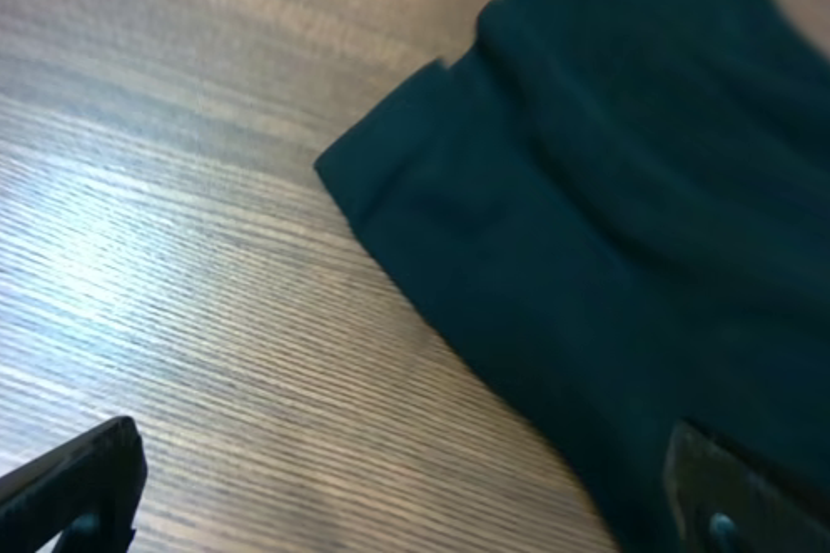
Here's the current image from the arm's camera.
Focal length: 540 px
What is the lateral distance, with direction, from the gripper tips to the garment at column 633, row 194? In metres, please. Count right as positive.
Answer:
0.094
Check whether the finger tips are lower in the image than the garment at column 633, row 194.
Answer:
yes
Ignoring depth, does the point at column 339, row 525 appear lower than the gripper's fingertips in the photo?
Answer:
yes
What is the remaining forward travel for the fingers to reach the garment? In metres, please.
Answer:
0.144
